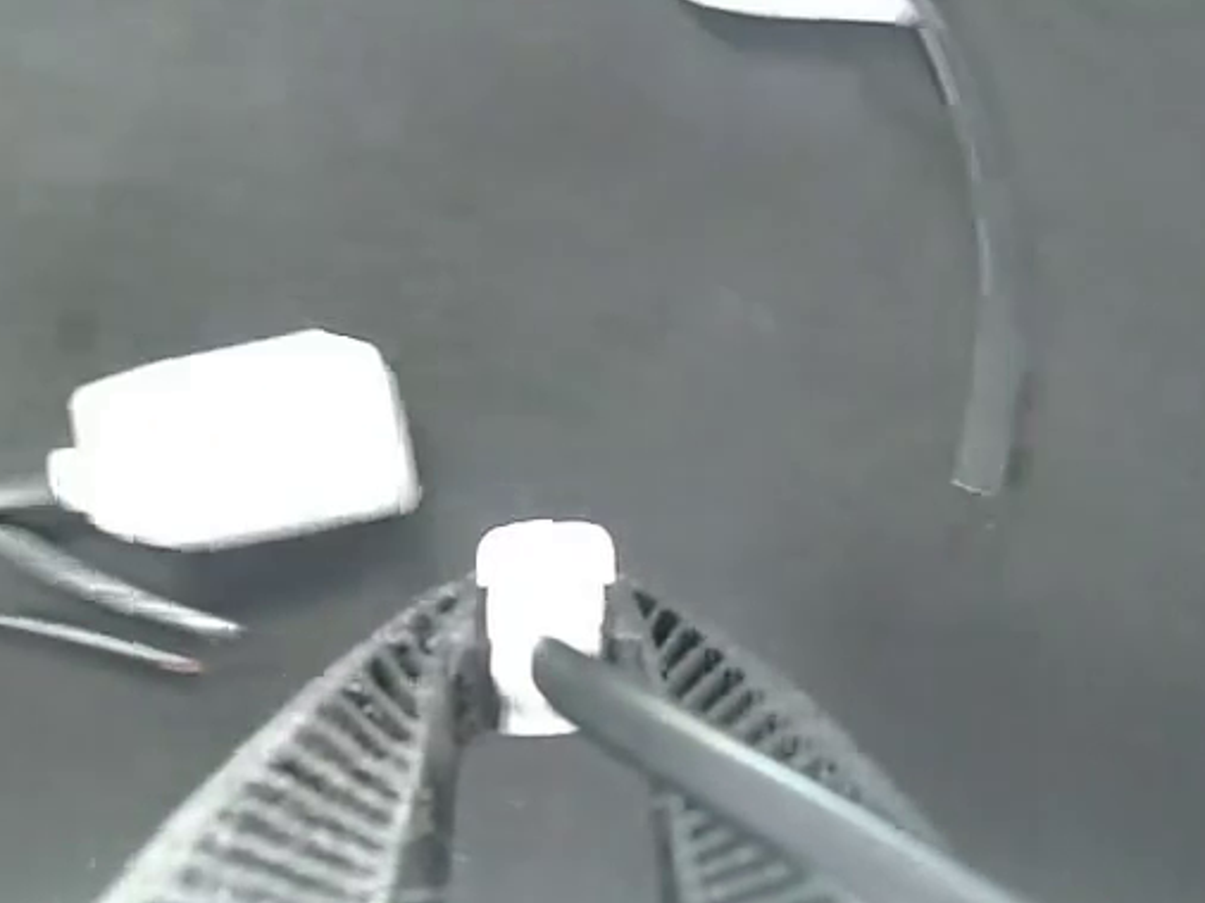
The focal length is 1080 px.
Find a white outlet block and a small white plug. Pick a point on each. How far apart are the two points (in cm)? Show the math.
White outlet block: at (236, 446), depth: about 18.8 cm
Small white plug: at (546, 589), depth: about 12.7 cm
Offset in the image plane: about 6.0 cm
Depth offset = 18.8 - 12.7 = 6.1 cm
Straight-line distance = sqrt(offset in the image plane^2 + depth offset^2) = sqrt(6.0^2 + 6.1^2) = 8.6 cm
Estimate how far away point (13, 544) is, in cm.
20.4
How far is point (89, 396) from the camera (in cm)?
19.5
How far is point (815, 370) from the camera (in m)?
0.21
